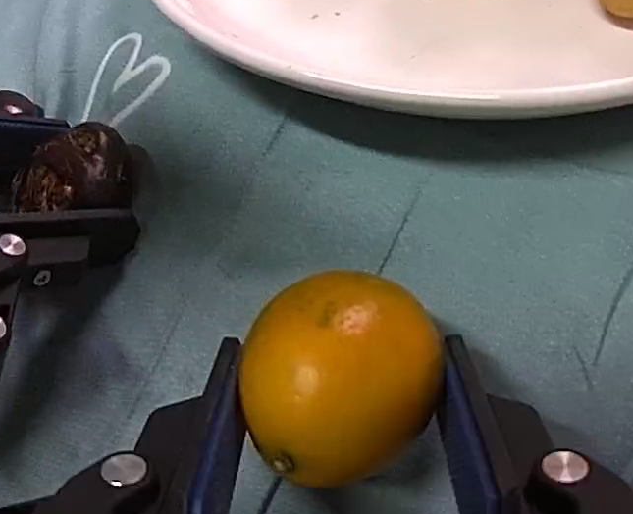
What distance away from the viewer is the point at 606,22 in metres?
0.16

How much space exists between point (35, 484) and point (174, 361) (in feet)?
0.19

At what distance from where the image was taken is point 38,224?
0.14 m

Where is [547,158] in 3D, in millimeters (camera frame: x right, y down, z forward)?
(60, -25, 148)

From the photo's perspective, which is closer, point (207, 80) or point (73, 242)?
point (73, 242)

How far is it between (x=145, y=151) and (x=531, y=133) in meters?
0.12

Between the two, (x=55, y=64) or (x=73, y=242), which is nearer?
(x=73, y=242)

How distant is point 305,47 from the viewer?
0.17m

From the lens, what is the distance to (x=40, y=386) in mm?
161

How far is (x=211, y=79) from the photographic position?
188 mm

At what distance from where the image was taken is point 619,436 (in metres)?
0.12

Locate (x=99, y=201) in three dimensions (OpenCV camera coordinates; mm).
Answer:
(-63, -15, 166)

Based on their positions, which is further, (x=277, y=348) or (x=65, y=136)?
(x=65, y=136)

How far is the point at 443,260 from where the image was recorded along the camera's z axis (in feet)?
0.48

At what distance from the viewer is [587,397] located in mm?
125

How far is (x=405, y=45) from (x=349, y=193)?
0.05m

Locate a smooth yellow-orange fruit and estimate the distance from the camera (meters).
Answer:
[338, 375], 0.096 meters

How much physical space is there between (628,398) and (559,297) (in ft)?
0.10
